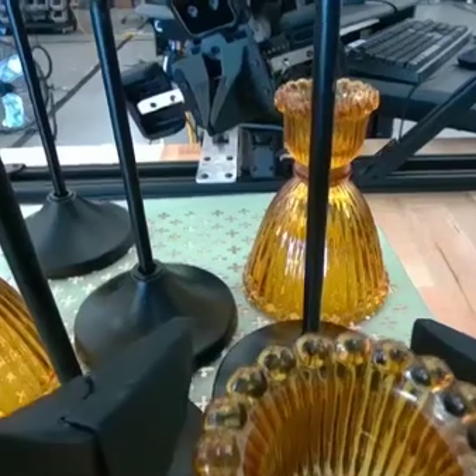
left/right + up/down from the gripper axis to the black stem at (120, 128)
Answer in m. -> 0.062 metres left / 0.043 metres up
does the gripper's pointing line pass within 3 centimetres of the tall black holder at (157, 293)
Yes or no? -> no
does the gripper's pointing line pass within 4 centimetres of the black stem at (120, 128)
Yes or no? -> no
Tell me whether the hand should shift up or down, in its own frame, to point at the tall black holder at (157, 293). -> down
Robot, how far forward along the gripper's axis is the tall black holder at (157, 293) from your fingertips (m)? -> 0.082 metres
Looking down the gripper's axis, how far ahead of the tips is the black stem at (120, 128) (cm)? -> 7.5 centimetres
